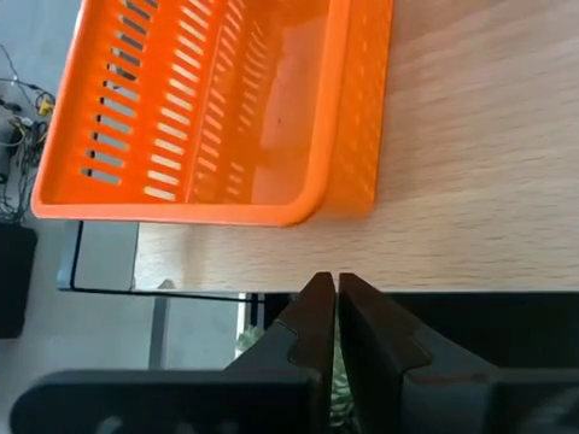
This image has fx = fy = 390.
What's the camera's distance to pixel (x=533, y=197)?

around 4.2 inches

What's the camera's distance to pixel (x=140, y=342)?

around 61.3 inches

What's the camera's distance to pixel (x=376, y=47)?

around 5.1 inches

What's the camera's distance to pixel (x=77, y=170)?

around 5.7 inches

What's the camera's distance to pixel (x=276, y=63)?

around 6.9 inches

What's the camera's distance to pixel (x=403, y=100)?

around 5.3 inches

